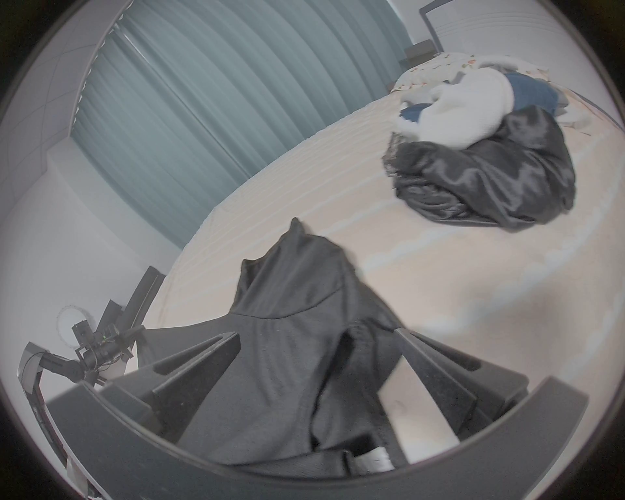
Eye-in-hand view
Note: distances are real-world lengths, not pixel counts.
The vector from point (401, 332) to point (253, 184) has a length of 37 inches.
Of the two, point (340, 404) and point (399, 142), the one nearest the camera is point (340, 404).
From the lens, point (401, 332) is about 3 inches away.
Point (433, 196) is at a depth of 5 inches.
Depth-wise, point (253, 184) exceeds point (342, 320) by 28 inches.
